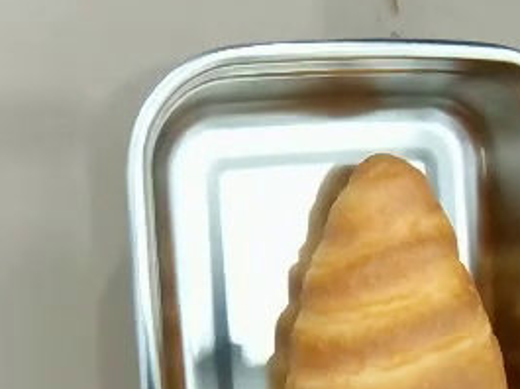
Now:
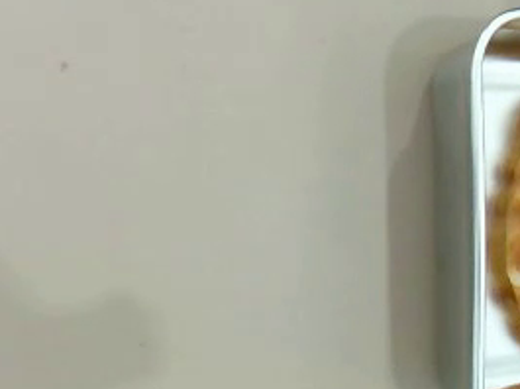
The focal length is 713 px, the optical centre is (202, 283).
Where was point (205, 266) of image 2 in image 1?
out of view
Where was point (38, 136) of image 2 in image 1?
out of view
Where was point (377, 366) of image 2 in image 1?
out of view
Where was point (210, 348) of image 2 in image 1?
out of view
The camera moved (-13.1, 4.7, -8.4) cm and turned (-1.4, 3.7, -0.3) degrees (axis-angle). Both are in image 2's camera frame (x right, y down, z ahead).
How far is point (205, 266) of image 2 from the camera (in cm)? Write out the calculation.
Match in image 1: out of view, so can't triangulate
Depth ~ 30.5 cm
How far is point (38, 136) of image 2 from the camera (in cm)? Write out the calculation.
Match in image 1: out of view, so can't triangulate
Depth ~ 28.6 cm
